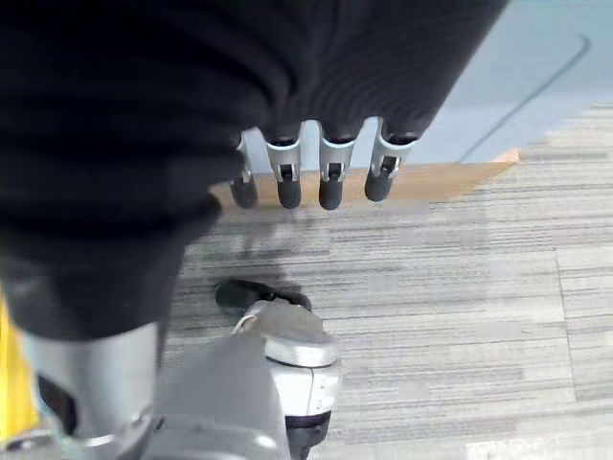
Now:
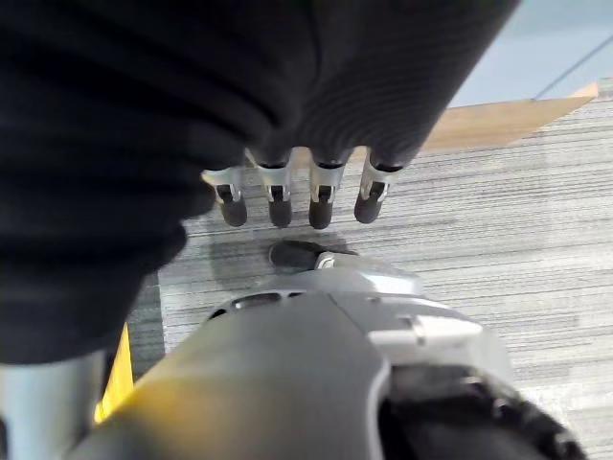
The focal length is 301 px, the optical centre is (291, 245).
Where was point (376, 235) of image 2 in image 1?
[325, 278]
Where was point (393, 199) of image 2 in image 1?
[343, 244]
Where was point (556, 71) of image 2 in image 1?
[467, 137]
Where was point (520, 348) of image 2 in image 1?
[467, 400]
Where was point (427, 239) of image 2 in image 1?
[375, 284]
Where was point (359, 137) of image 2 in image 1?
on the gripper
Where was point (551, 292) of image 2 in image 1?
[495, 343]
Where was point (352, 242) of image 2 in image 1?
[301, 285]
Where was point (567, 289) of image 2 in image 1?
[510, 341]
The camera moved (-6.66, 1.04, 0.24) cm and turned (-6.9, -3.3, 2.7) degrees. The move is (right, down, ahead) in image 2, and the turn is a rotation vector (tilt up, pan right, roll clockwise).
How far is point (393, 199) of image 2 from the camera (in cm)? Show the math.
Match in image 1: (343, 244)
Lens distortion: small
With the camera's turn undone = (343, 244) rotated by (6.9, 3.3, -2.7) degrees = (361, 204)
Disparity in x = 361 - 393 = -32 px
Pixels from centre = 361 - 291 = 70 px
Depth = (focal length * move right - pixels from centre * move ahead) / disparity = (301 * (-6.66) - 70 * 0.24) / (-32) = (-2004.66 - 16.8) / (-32) = -2021.46 / (-32) = 63.2 cm
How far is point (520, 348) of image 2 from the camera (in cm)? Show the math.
Match in image 1: (467, 400)
Lens distortion: small
With the camera's turn undone = (467, 400) rotated by (6.9, 3.3, -2.7) degrees = (487, 353)
Disparity in x = 487 - 520 = -33 px
Pixels from centre = 487 - 291 = 196 px
Depth = (focal length * move right - pixels from centre * move ahead) / disparity = (301 * (-6.66) - 196 * 0.24) / (-33) = (-2004.66 - 47.04) / (-33) = -2051.7 / (-33) = 62.2 cm
